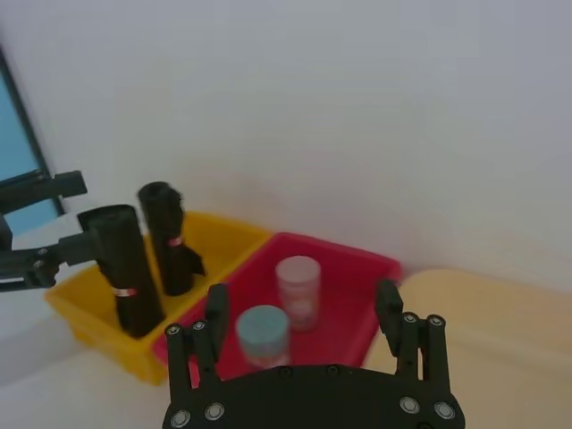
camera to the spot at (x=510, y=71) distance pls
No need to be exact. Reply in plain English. The spot at (x=510, y=71) sits 298 mm from the camera.
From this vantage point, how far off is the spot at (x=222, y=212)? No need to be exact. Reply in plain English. The camera sees the spot at (x=222, y=212) at a depth of 567 mm.
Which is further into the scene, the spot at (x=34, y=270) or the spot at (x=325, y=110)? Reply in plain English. Between the spot at (x=34, y=270) and the spot at (x=325, y=110), the greater distance from the camera belongs to the spot at (x=325, y=110).
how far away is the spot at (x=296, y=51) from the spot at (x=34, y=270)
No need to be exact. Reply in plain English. The real-world distance between the spot at (x=34, y=270) and the spot at (x=296, y=51) is approximately 331 mm.
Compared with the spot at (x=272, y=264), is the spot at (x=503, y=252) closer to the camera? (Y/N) Y
